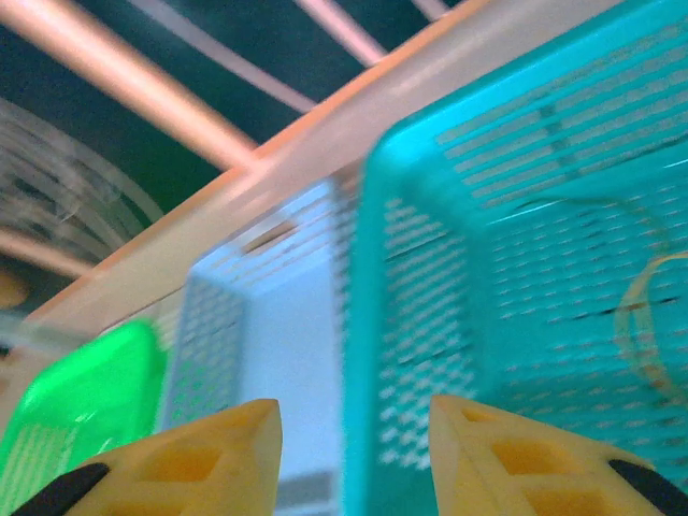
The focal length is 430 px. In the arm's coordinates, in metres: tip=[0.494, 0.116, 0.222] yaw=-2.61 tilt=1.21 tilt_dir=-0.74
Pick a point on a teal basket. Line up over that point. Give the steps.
Teal basket: pixel (430, 269)
Going straight down, the gripper lands at: (595, 506)
Offset right in the image: about -0.043 m
Offset up in the image: about 0.139 m
Image right, in the arm's axes = (cos(yaw), sin(yaw)) = (cos(-2.61), sin(-2.61)) = (-0.862, -0.507)
Image up, in the arm's axes = (-sin(yaw), cos(yaw)) = (0.507, -0.862)
Move = offset right * image right + offset up * image up = -0.043 * (-0.862, -0.507) + 0.139 * (0.507, -0.862) = (0.108, -0.098) m
Target = tip + move = (0.494, 0.116) + (0.108, -0.098) = (0.602, 0.018) m
Length of the move = sqrt(0.108^2 + (-0.098)^2) = 0.146 m
Lined up before the move (within 0.02 m)? 0.146 >= 0.02, so no
